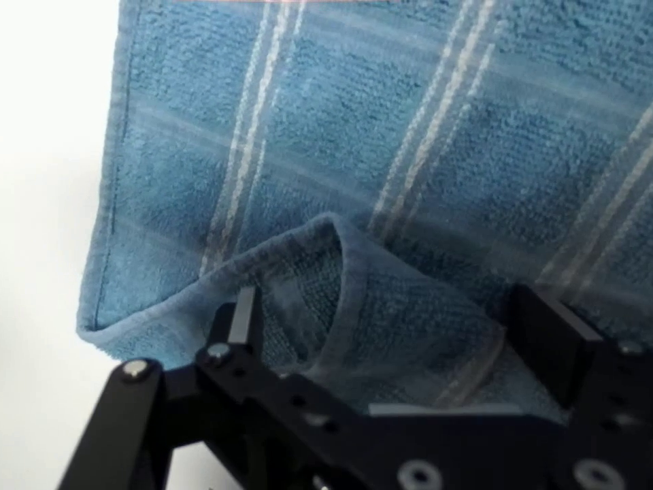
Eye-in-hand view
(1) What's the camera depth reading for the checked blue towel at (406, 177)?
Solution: 14.6 centimetres
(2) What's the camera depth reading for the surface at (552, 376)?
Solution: 13.6 centimetres
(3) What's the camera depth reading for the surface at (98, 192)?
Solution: 18.1 centimetres
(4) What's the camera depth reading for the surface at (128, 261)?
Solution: 19.0 centimetres
